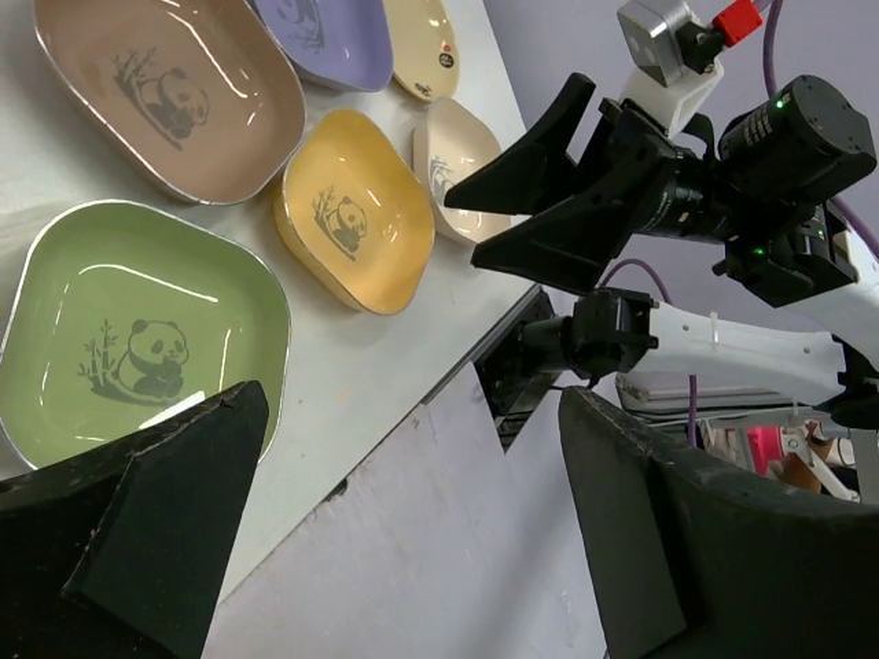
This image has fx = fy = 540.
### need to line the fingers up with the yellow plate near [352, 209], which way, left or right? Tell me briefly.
My answer: left.

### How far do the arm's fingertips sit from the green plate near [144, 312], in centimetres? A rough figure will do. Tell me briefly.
About 22 centimetres.

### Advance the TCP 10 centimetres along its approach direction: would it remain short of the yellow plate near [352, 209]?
Yep.

